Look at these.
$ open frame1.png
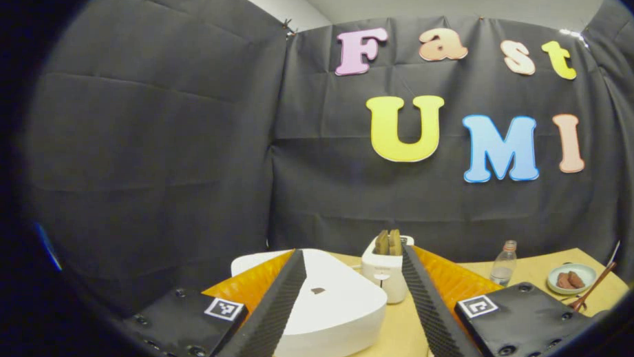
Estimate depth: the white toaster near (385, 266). 46.8 centimeters
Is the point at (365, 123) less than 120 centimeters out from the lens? yes
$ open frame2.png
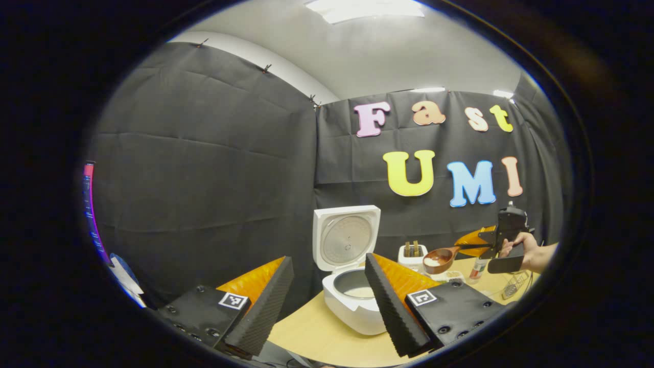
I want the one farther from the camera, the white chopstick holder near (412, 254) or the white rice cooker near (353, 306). the white chopstick holder
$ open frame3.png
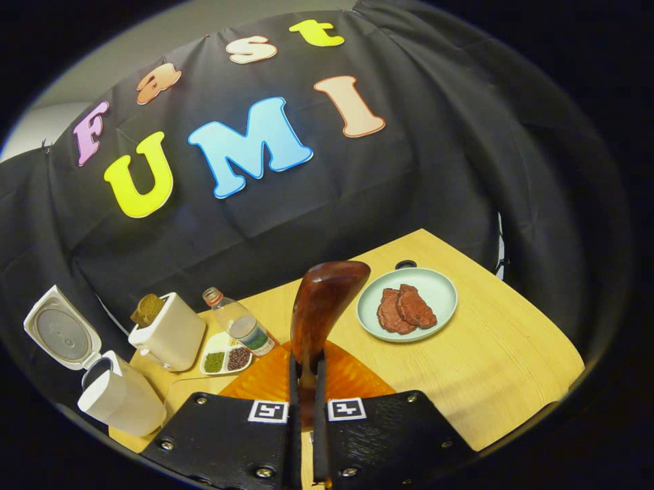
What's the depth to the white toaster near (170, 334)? 40.0 centimeters
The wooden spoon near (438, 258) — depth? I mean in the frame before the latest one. 30.7 centimeters
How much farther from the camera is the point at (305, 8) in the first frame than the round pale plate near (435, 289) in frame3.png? 156.2 centimeters
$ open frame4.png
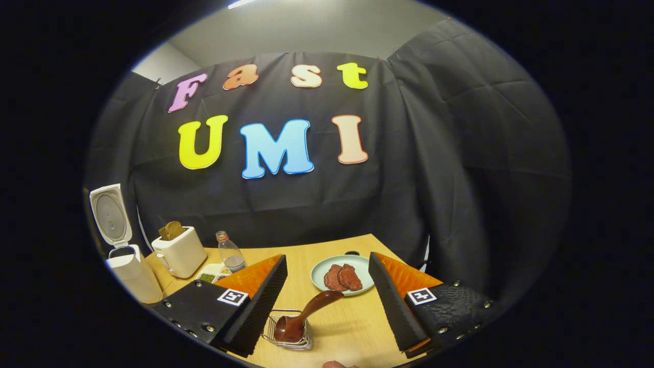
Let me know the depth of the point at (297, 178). 78.9 centimeters
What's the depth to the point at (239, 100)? 70.6 centimeters
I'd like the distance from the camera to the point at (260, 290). 7.6 centimeters
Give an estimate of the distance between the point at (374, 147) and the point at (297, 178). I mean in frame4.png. 44.3 centimeters
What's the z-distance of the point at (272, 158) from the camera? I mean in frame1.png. 115.8 centimeters
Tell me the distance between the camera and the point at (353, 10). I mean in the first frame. 207.9 centimeters
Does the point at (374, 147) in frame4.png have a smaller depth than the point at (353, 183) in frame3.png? no
